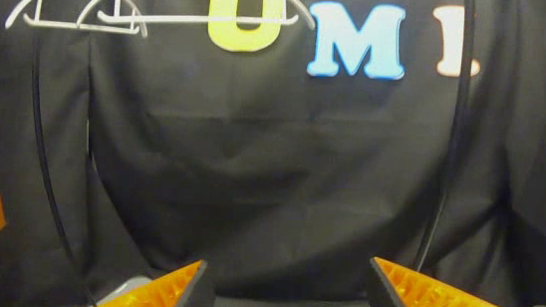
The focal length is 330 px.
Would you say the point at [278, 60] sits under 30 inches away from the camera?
no
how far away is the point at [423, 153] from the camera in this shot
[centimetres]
104.4
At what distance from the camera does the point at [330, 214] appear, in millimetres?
1118
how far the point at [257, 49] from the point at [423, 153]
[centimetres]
72.4
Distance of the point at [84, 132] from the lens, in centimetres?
111.9
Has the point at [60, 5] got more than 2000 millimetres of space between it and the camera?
no
